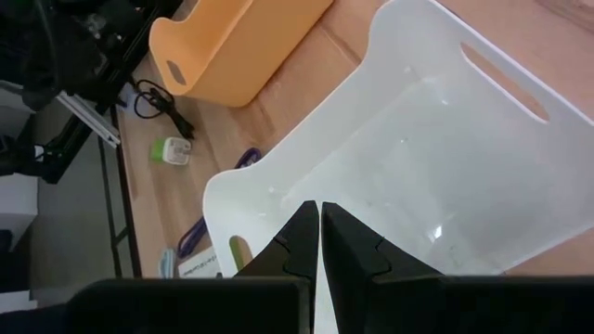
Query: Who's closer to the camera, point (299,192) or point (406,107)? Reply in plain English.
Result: I'd say point (406,107).
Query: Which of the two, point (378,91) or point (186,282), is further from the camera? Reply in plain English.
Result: Point (378,91), I'd say.
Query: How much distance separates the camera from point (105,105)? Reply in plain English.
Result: 22 in from the camera.
